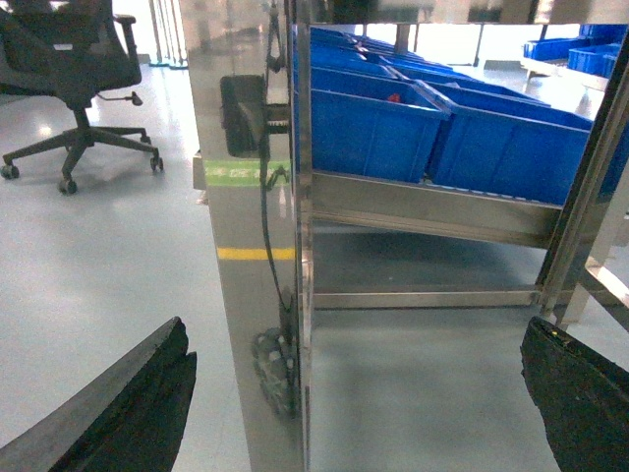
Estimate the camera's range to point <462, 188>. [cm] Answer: 89.2
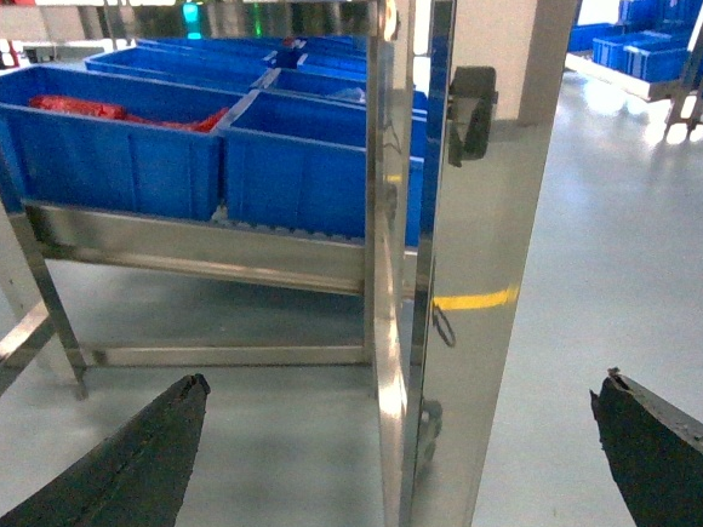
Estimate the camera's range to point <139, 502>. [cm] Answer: 7.8
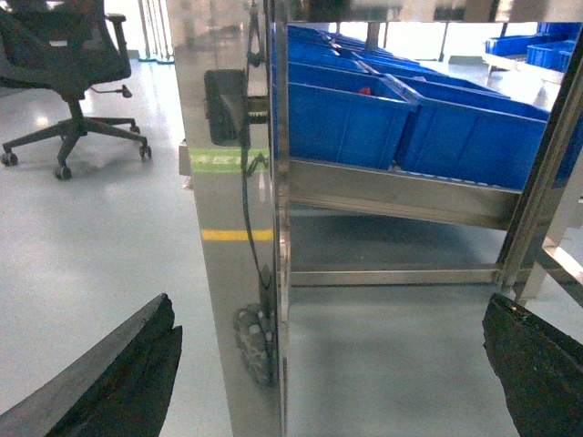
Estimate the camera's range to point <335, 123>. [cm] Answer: 81.0
